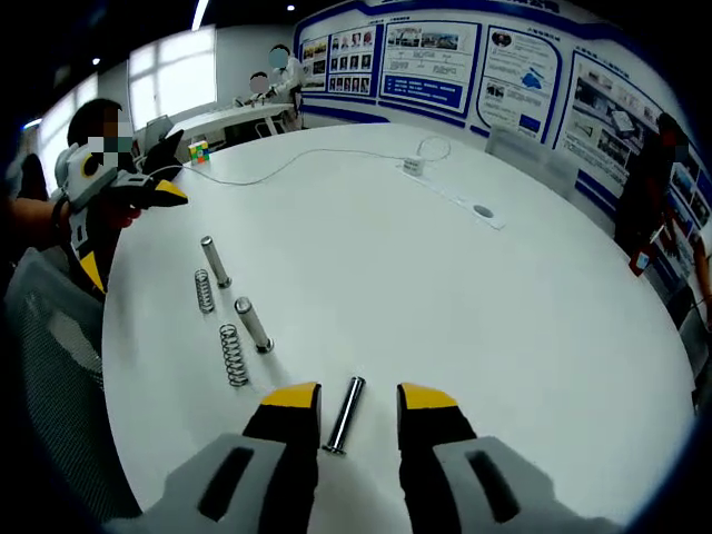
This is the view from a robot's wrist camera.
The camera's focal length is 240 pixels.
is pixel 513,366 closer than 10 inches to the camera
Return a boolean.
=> True
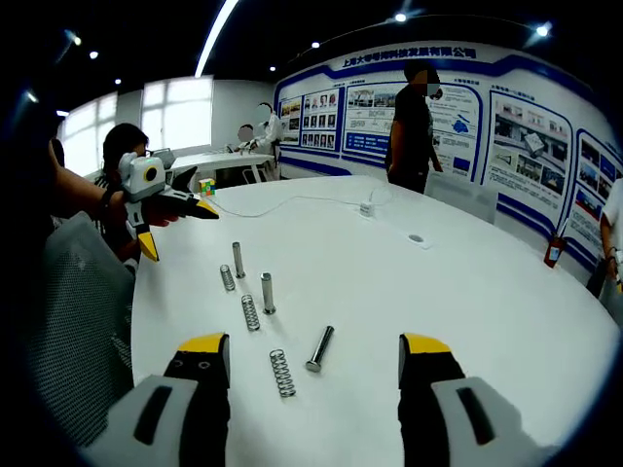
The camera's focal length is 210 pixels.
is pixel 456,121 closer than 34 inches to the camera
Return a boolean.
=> False
